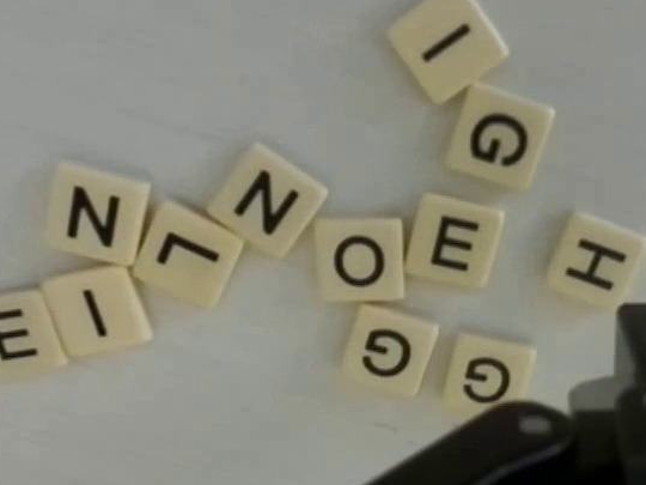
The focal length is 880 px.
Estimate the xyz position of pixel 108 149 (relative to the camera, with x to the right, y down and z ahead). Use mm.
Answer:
(-43, -19, 194)

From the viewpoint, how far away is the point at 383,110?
0.183m

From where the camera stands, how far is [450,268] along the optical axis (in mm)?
189

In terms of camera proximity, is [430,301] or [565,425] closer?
[565,425]

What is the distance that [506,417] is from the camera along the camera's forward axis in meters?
0.118

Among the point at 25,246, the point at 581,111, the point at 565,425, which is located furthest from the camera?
the point at 25,246

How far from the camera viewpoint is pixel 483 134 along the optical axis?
0.178 m

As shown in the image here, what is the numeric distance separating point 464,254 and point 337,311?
0.105 feet

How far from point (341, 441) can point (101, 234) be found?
0.232 feet

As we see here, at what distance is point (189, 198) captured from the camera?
7.67 inches

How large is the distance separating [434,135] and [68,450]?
113 mm

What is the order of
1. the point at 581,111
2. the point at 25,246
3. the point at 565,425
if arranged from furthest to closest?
1. the point at 25,246
2. the point at 581,111
3. the point at 565,425

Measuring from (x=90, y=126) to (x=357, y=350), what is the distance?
7.2cm

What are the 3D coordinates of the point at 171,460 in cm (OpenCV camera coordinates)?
(-3.4, 5.1, 21.8)

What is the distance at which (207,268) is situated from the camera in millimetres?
198

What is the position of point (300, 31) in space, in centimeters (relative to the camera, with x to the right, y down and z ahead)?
(-0.4, -4.2, 18.0)

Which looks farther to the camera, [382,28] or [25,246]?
[25,246]

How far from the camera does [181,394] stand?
21.1 centimetres

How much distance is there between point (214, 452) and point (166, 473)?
13 millimetres

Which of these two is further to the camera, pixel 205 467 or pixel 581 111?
pixel 205 467

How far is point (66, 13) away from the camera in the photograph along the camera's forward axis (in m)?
0.186

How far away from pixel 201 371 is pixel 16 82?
0.071 m

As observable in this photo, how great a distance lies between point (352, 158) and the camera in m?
0.187
